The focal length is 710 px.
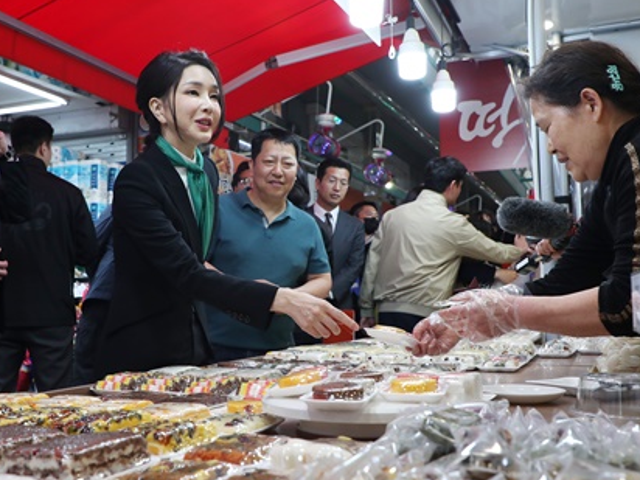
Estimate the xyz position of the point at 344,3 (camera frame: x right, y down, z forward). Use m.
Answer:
(0.14, -1.43, 4.31)

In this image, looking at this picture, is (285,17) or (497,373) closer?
(497,373)

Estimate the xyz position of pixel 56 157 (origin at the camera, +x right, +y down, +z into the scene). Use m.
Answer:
(-1.90, -0.59, 5.00)

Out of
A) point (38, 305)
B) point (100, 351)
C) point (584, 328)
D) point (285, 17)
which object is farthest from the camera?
point (285, 17)

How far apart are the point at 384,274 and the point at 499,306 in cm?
285

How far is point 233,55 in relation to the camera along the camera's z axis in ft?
15.1

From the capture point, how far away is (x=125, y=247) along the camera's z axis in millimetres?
2109

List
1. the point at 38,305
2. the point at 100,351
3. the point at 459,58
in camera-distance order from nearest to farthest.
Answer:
the point at 100,351, the point at 38,305, the point at 459,58

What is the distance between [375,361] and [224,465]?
4.24 ft

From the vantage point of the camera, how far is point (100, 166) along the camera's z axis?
500cm

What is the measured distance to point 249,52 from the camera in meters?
4.66

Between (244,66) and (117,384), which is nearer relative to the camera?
(117,384)

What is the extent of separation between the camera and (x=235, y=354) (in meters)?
2.78

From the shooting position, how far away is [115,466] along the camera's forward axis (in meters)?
1.00

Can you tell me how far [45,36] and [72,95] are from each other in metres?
1.05

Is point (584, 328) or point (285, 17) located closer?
point (584, 328)

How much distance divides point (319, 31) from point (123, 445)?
4.05 m

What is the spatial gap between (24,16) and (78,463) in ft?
10.2

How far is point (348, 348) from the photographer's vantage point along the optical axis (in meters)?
2.60

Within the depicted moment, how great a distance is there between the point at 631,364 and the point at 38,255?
101 inches

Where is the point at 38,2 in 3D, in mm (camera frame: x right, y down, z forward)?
(-1398, -1180, 3419)

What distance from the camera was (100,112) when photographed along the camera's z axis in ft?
16.7

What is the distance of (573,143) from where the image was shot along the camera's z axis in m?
1.99
